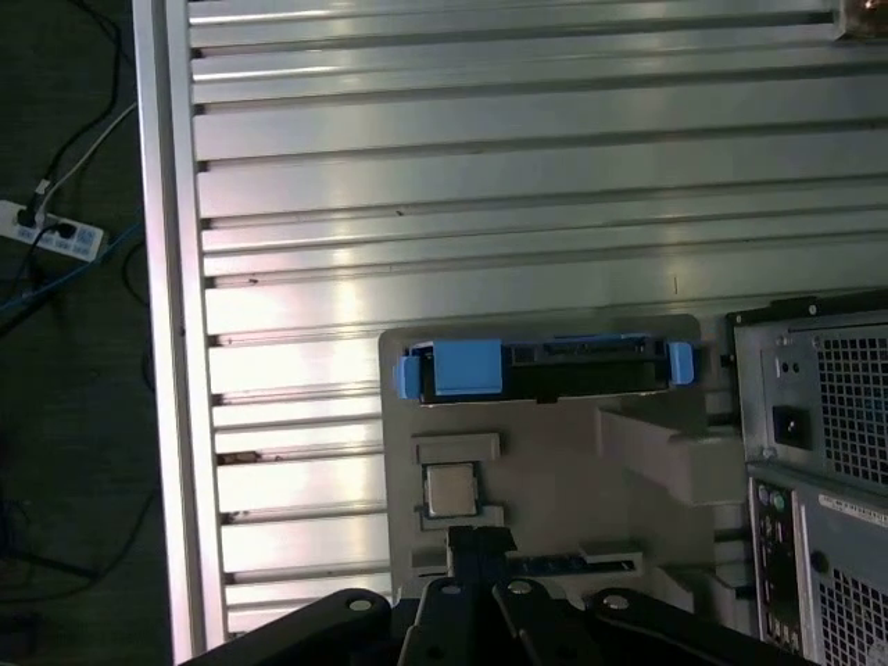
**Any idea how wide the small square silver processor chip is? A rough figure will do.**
3 cm

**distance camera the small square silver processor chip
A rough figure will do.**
35 cm

